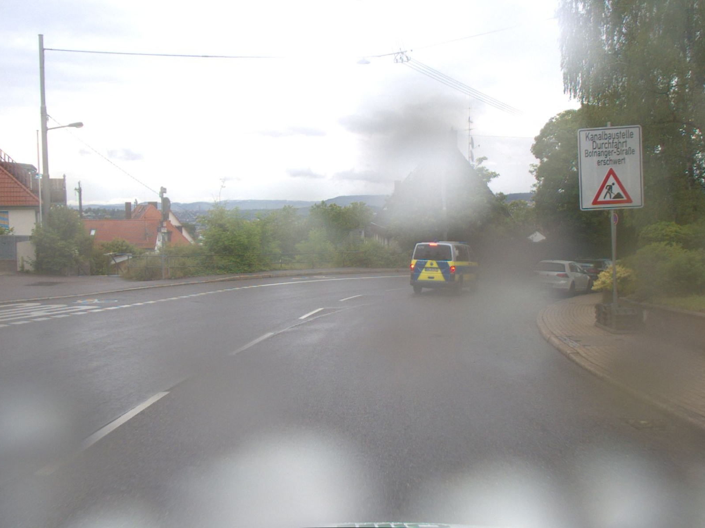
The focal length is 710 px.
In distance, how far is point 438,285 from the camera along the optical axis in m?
26.7

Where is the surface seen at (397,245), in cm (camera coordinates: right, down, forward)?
(335, -129, 5270)

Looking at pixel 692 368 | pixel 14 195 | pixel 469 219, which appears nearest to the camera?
pixel 692 368

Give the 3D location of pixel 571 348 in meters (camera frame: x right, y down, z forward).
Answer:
(3.72, 1.37, 12.06)

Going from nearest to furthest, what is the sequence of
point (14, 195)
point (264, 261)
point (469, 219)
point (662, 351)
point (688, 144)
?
point (662, 351), point (688, 144), point (264, 261), point (469, 219), point (14, 195)

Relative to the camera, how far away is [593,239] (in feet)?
193

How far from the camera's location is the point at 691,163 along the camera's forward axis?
33.8 meters

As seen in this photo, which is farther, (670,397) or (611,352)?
(611,352)

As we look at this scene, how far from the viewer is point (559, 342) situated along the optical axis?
1319 centimetres

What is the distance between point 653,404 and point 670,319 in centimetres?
515

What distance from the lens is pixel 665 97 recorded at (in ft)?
105

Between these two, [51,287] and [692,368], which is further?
[51,287]

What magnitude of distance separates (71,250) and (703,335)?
27.5m

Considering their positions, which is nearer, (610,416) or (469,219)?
(610,416)

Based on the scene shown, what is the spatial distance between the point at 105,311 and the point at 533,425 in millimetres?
13489

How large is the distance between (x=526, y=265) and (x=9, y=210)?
125 ft

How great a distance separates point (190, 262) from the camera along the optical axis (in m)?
31.2

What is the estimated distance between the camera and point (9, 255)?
3614 centimetres

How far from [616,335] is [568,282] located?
1564 centimetres

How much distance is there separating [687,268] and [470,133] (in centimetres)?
4147

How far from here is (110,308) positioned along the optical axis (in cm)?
1849

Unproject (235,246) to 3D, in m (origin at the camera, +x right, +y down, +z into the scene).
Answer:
(-5.42, -0.79, 32.92)

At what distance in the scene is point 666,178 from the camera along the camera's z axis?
1204 inches
